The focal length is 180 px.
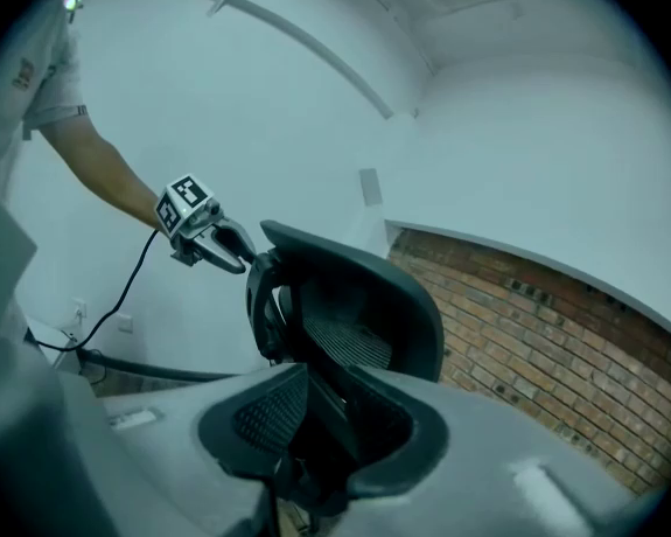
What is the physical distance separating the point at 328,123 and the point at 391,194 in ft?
1.896

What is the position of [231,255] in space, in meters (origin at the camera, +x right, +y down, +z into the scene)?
(-0.178, -0.024, 0.275)

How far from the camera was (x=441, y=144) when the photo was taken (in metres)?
0.914

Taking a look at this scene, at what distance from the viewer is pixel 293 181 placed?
0.890 m

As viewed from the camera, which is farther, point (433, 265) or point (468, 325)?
point (433, 265)

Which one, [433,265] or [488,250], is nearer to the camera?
[488,250]

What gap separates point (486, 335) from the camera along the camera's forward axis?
62.9cm

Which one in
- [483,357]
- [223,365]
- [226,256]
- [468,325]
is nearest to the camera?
[226,256]

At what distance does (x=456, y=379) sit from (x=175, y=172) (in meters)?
1.610

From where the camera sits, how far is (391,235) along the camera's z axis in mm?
1169

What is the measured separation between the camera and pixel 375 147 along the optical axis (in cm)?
108.0

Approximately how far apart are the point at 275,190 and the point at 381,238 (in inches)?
27.81

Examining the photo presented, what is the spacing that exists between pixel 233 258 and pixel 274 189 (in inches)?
28.19

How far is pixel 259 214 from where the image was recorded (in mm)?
854

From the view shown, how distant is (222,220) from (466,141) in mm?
1297

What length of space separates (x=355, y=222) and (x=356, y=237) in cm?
11.5

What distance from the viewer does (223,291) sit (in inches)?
32.12

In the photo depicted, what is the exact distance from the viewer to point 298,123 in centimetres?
78.5

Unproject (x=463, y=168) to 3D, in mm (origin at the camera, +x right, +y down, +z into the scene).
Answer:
(712, -556, 791)

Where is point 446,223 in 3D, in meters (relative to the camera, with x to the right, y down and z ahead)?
(0.570, -0.234, 0.819)

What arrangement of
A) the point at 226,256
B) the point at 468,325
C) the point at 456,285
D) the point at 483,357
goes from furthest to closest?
the point at 456,285
the point at 468,325
the point at 483,357
the point at 226,256

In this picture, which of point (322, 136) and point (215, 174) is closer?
point (215, 174)

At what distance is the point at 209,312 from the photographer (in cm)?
80.3
